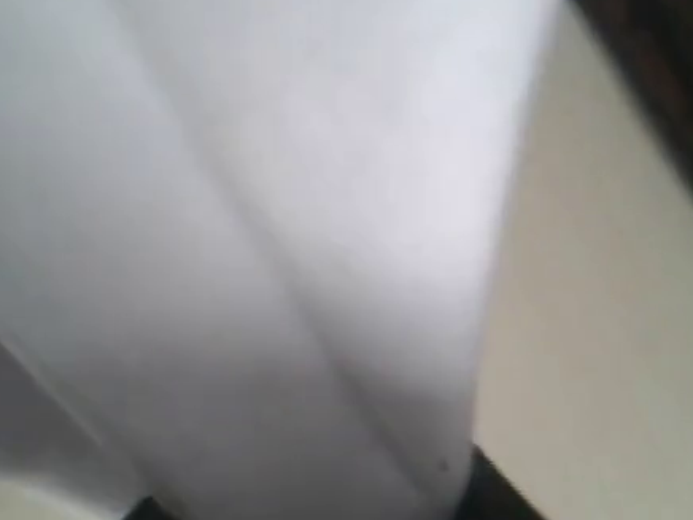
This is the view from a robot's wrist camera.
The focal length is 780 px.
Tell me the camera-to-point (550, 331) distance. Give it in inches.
7.1 inches
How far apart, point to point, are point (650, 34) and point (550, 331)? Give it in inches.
2.8 inches
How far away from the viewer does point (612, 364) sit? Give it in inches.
7.2 inches
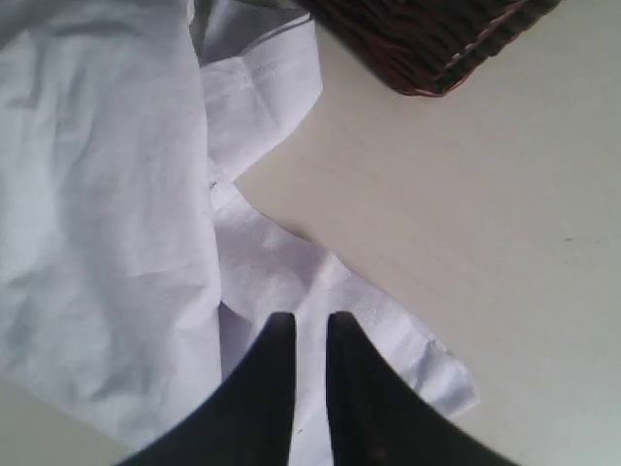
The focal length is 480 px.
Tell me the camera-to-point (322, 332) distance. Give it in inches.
11.5 inches
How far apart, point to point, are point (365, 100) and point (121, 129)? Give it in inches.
6.1 inches
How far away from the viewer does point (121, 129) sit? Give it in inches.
8.9 inches
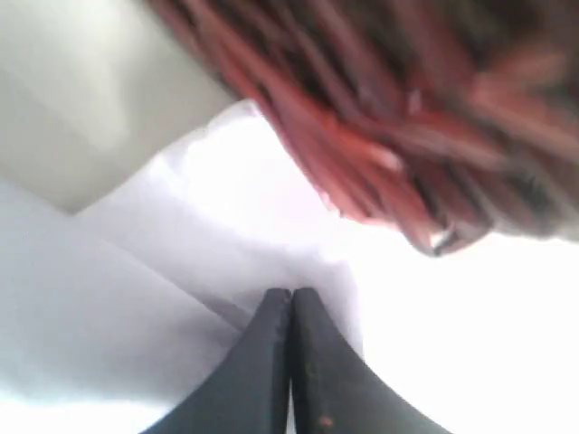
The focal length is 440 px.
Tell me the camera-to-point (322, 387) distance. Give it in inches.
2.9 inches
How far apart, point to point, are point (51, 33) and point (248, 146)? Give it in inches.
1.8 inches
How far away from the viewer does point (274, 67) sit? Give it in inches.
3.4 inches
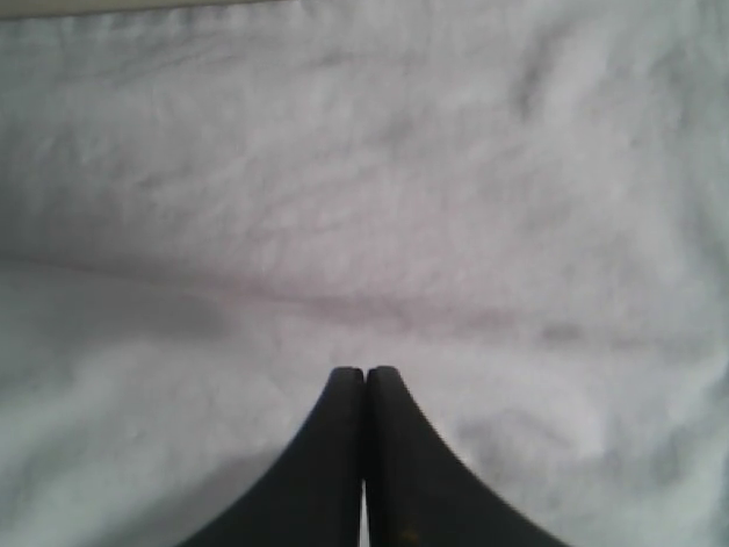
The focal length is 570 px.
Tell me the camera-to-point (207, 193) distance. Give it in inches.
7.7 inches
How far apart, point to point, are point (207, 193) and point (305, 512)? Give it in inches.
5.7 inches
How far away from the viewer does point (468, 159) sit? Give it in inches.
7.2 inches
